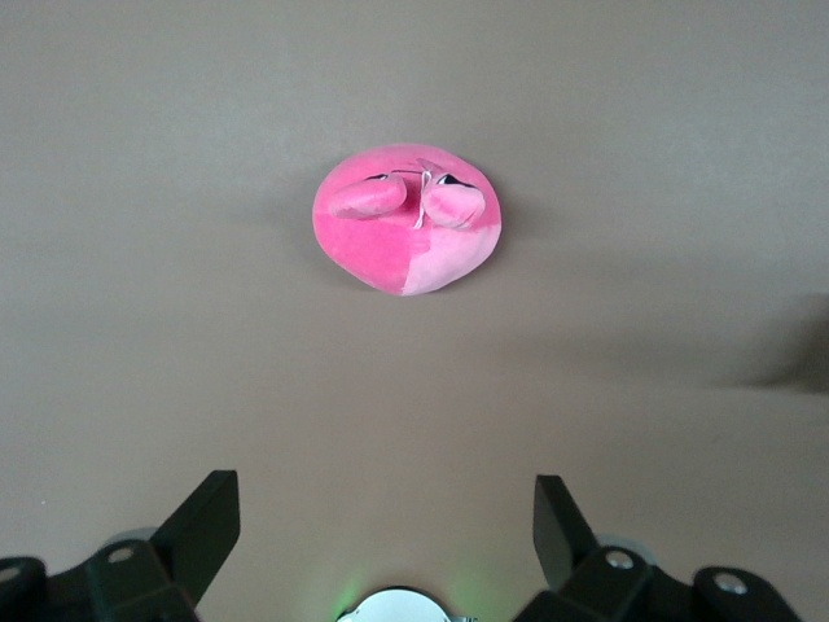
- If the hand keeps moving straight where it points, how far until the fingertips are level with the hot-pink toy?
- The hot-pink toy: 0.265 m.
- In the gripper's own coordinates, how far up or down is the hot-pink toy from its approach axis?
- Target offset 0.122 m up.
